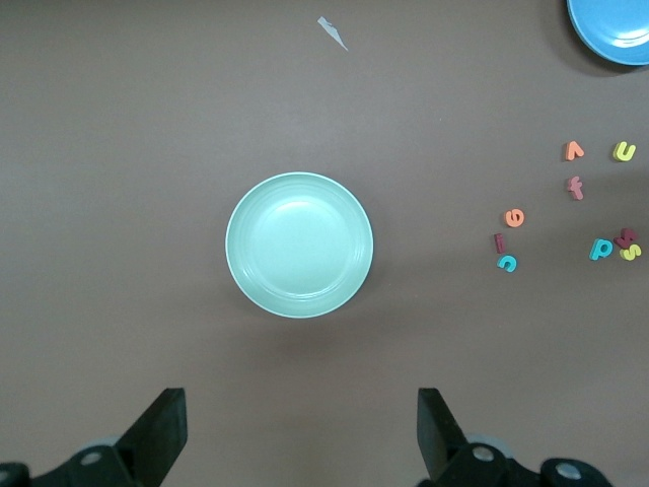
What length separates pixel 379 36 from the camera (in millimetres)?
519

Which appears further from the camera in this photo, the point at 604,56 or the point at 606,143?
the point at 606,143

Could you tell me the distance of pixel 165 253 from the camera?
550 millimetres

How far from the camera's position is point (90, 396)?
1.885ft

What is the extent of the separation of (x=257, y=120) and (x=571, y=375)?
59.6cm

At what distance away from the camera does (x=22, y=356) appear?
1.850 ft

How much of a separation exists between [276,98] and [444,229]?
0.965 ft

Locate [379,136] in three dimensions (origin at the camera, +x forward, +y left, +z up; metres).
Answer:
(0.537, -0.071, 0.153)

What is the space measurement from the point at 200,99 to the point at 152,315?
0.307 meters

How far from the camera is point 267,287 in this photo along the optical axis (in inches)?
21.69

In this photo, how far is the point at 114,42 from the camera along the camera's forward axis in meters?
0.511

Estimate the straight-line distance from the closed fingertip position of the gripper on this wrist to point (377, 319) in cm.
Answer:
41.8

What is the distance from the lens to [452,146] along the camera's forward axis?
54.2 centimetres

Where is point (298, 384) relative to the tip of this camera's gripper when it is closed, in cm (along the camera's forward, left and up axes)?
(41.7, 3.3, -13.9)

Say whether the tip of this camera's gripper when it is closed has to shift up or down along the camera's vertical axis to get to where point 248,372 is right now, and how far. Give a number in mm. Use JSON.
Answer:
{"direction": "down", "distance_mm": 121}

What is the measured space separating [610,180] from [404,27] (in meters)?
0.361

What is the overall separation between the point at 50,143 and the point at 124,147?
0.325 ft

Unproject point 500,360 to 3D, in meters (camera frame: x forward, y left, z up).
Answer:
(0.585, -0.259, -0.169)

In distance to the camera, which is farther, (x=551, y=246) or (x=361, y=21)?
(x=551, y=246)

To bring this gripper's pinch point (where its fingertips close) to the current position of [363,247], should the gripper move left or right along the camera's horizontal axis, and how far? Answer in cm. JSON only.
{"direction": "right", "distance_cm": 5.9}

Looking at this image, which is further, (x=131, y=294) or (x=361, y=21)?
(x=131, y=294)

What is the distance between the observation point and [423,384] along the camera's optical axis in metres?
0.587

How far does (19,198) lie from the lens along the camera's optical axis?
21.04 inches

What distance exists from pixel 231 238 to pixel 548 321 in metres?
0.474

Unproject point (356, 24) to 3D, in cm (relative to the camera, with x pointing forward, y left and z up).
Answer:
(51.7, -3.8, 29.5)
